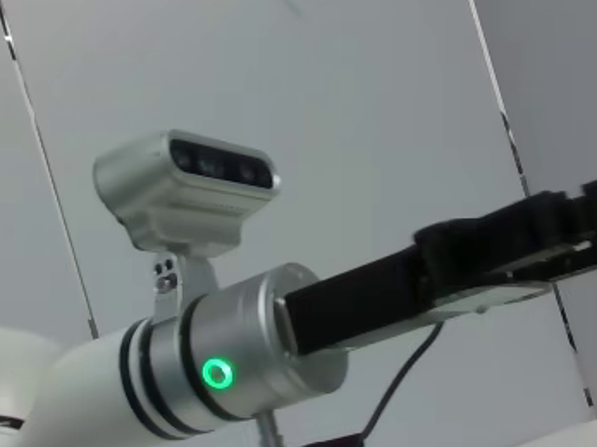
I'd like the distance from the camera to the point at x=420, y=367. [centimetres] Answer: I'd estimate 92.3 centimetres.
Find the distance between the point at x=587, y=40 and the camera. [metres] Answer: It's roughly 0.837 metres from the lens.
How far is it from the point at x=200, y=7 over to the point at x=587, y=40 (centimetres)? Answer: Best guess: 32.0 centimetres.
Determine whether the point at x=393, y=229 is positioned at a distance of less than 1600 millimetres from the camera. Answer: Yes.
